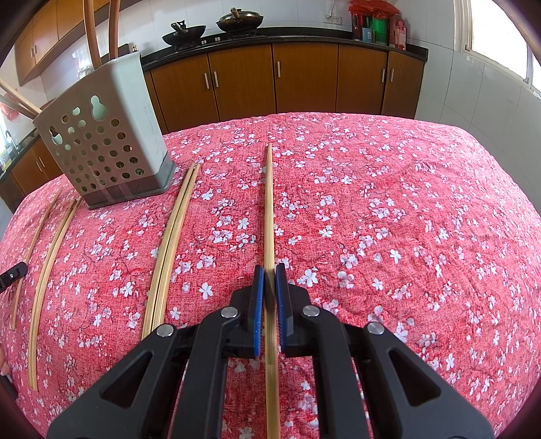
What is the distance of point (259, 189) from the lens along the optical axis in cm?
18.3

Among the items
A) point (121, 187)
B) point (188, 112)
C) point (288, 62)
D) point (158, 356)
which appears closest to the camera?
point (158, 356)

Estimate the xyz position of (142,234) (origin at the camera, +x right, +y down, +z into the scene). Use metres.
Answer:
(-0.111, 0.013, 0.157)

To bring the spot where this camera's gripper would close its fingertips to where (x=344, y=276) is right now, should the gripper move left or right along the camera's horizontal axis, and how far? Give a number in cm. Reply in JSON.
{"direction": "right", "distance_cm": 4.6}

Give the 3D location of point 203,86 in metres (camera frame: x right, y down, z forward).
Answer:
(-0.410, -0.815, 1.048)

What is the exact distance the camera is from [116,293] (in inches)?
4.75

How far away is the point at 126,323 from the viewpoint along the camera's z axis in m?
0.106

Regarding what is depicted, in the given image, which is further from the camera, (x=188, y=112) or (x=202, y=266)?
(x=188, y=112)

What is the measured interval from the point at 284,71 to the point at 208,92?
484 mm

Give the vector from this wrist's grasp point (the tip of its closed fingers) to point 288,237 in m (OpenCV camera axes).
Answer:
(0.012, -0.024, 0.018)

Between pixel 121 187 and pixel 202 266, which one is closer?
pixel 202 266

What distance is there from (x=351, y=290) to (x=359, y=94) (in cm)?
150.6

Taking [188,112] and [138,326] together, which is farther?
[188,112]

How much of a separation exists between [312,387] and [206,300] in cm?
8.2

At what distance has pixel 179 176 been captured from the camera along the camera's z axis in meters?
0.211

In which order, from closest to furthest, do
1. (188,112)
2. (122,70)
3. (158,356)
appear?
(158,356) < (122,70) < (188,112)

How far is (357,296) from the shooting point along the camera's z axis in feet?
0.371

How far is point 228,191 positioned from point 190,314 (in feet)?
0.365

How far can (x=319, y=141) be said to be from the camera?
0.235 m

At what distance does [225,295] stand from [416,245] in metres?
0.143

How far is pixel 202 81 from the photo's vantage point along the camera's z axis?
40.10 inches

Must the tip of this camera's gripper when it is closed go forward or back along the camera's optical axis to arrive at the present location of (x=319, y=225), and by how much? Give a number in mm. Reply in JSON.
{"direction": "forward", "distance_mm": 23}

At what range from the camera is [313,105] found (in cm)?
123.5

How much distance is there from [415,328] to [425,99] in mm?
1789

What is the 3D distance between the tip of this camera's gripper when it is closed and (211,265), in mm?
42

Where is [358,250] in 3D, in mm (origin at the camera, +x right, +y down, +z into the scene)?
(61, 21, 135)

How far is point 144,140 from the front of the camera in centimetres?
15.3
